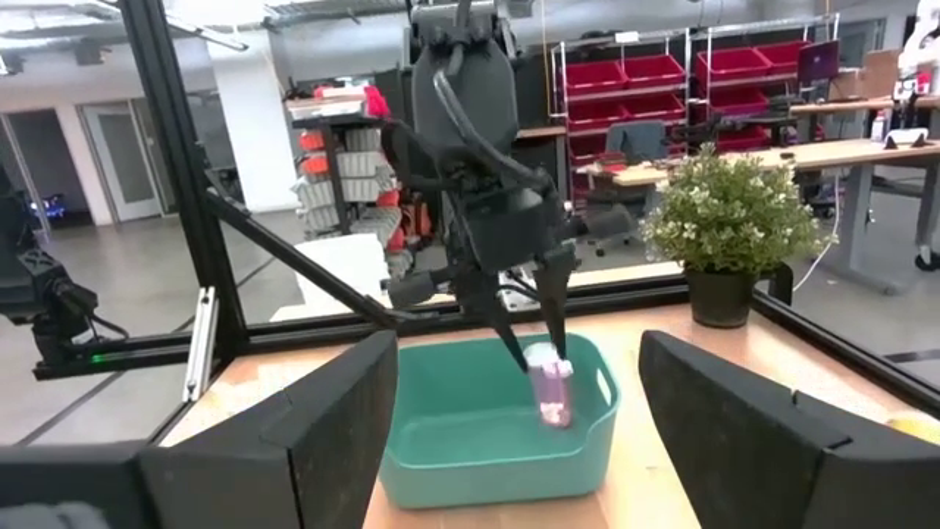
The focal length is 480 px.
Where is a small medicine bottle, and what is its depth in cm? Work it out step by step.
Pixel: (554, 390)
Edge pixels: (534, 390), (568, 380)
Apparent size = sqrt((568 - 534)^2 + (390 - 380)^2) = 35 px
Real size ≈ 3.2 cm
Depth = focal length * real size / apparent size = 480 * 3.2 / 35 = 43.9 cm
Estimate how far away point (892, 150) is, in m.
2.346
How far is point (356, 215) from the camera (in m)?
2.818
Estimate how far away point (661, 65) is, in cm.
417.7
